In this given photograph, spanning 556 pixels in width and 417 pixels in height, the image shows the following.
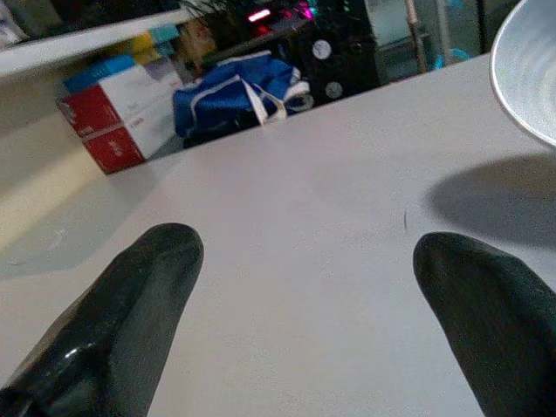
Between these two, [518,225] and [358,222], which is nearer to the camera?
[518,225]

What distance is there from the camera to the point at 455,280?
0.083 meters

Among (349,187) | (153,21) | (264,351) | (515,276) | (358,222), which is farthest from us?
(153,21)

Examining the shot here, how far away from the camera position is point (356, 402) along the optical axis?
0.639 feet

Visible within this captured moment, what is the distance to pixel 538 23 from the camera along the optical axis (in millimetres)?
270

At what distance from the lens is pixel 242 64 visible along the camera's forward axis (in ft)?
2.723

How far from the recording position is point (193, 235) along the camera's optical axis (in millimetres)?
99

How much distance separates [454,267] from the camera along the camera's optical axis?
0.083 m

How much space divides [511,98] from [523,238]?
0.101 metres

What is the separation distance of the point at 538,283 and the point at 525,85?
0.269m

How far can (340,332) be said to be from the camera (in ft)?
0.783

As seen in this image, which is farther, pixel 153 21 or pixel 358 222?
pixel 153 21

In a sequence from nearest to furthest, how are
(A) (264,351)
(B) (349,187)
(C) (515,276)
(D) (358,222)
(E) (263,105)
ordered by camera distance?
(C) (515,276) → (A) (264,351) → (D) (358,222) → (B) (349,187) → (E) (263,105)

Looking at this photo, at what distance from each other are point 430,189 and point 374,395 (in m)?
0.209

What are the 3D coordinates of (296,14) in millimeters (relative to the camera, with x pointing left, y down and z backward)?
(-60, -627, -1152)

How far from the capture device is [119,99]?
85.9 centimetres

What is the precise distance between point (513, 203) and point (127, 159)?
2.794ft

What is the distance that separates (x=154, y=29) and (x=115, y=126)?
11.15 inches

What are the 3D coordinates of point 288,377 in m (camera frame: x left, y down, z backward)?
(-0.007, 0.106, -0.225)

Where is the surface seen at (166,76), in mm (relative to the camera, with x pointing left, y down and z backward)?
(324, -385, -1046)

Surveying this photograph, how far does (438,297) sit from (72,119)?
0.978 meters

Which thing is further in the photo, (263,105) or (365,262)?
(263,105)

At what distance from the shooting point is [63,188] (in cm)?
84.1
